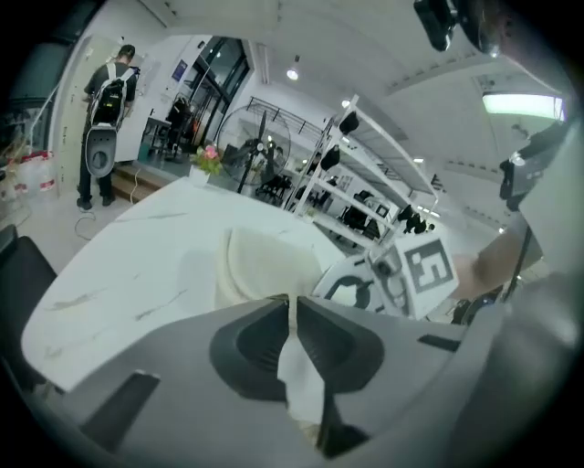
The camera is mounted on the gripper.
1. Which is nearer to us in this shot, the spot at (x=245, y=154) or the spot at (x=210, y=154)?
spot at (x=210, y=154)
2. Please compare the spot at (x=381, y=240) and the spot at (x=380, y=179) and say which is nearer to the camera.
spot at (x=380, y=179)
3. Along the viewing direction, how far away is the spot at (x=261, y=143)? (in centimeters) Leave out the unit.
115.9
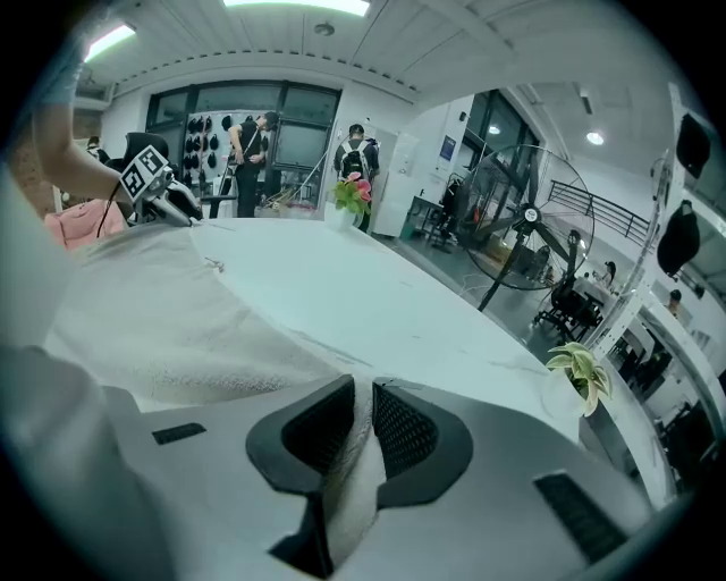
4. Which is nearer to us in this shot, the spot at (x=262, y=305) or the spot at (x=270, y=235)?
spot at (x=262, y=305)
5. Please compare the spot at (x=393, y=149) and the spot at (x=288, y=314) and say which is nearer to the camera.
spot at (x=288, y=314)
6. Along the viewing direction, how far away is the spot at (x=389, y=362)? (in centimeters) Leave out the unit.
13.9
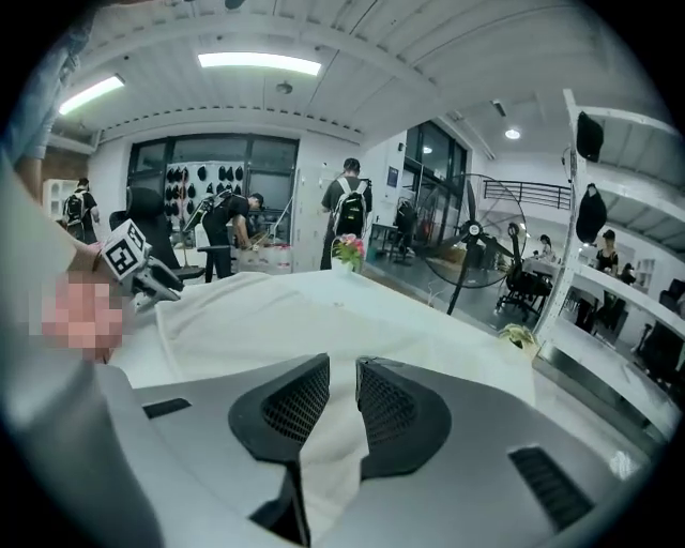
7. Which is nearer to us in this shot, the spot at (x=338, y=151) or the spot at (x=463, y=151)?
spot at (x=338, y=151)
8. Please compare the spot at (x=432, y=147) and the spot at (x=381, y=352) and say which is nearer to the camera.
spot at (x=381, y=352)
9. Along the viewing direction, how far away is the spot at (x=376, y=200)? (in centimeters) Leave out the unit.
333.5
